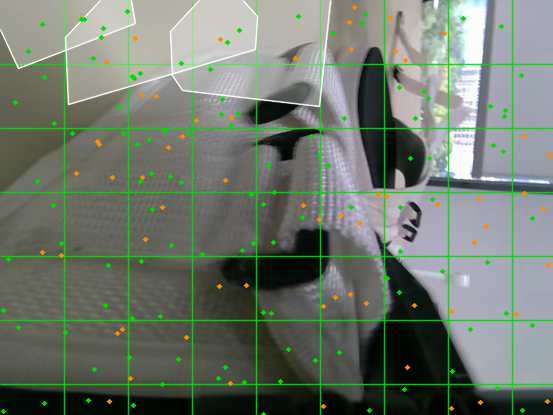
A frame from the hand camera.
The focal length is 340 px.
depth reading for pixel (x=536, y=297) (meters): 0.720
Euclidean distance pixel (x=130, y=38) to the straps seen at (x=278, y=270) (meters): 0.085
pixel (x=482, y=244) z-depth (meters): 0.837
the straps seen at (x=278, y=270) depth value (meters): 0.059
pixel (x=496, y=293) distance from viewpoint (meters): 0.750
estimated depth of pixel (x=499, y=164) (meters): 0.983
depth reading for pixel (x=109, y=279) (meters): 0.064
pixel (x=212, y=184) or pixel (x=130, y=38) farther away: pixel (x=130, y=38)
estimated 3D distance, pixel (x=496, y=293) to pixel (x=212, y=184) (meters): 0.877
